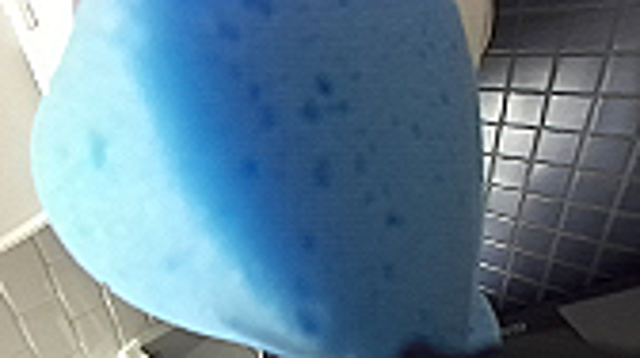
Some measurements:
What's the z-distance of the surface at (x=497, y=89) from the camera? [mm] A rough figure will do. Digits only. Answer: 487
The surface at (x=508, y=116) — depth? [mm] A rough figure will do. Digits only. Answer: 490
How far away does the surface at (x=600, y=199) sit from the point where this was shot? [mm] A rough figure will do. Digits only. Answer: 457
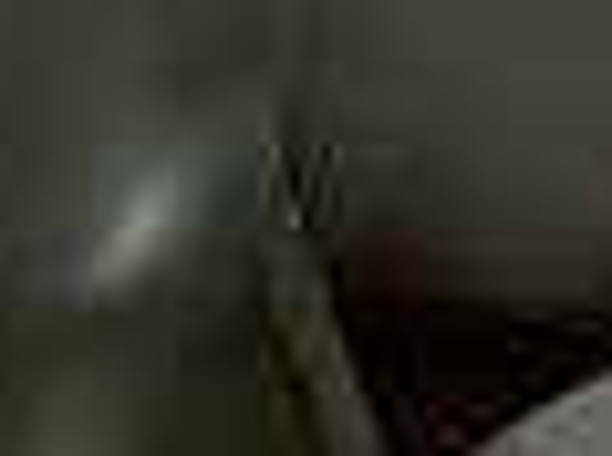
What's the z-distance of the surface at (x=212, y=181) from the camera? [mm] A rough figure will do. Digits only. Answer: 167
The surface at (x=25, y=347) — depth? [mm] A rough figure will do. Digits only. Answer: 152
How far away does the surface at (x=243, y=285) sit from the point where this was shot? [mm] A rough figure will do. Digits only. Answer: 162
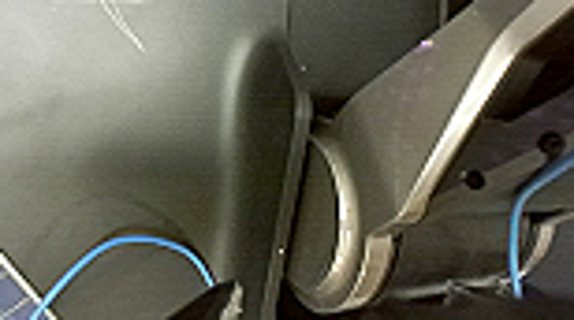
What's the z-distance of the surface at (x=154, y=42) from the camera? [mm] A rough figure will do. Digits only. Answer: 206
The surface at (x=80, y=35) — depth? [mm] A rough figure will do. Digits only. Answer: 189
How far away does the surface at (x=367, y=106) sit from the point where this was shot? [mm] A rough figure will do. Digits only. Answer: 192
